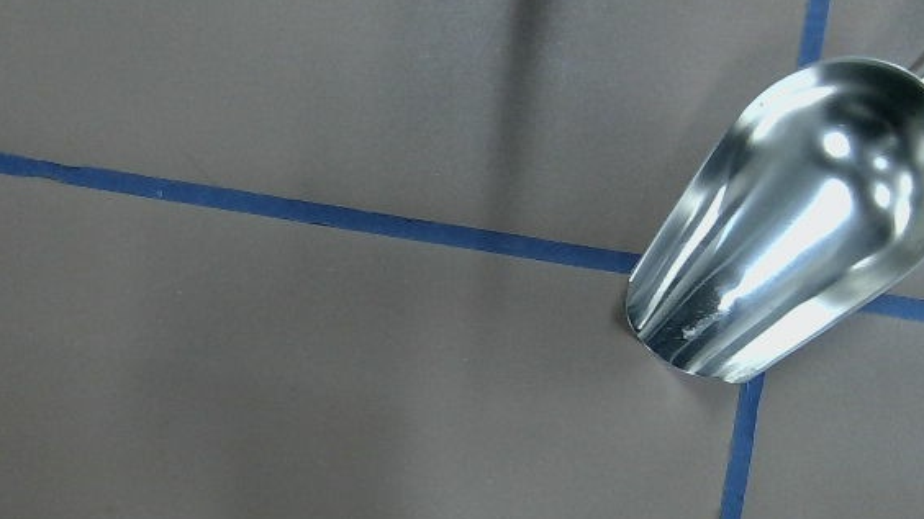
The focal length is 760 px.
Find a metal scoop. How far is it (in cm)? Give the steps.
Pixel: (821, 197)
Edges: (746, 108), (873, 297)
Apparent span = sqrt((873 - 746)^2 + (297 - 108)^2) = 228 px
Physical span: about 9.6 cm
Distance from the camera = focal length * physical span / apparent span = 760 * 9.6 / 228 = 32.0 cm
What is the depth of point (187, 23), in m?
0.357
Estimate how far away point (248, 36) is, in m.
0.356
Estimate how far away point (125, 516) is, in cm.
36.0
